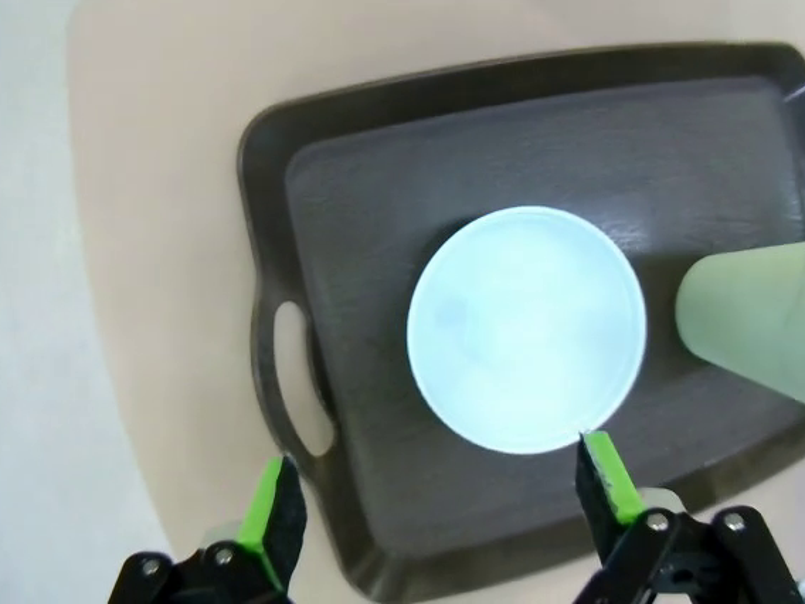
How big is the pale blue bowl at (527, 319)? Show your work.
True size ~ 13.4 cm
Edges: (526, 207), (526, 453)
Size in pixels = 453 - 207 = 246 px
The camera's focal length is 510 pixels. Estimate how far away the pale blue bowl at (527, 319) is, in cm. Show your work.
Depth = focal length * true size / size in pixels = 510 * 13.4 / 246 = 27.8 cm
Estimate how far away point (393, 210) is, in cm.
27.6
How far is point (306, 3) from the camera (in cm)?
26.8
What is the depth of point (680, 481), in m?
0.305
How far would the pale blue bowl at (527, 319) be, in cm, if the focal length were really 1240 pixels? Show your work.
Depth = focal length * true size / size in pixels = 1240 * 13.4 / 246 = 67.5 cm
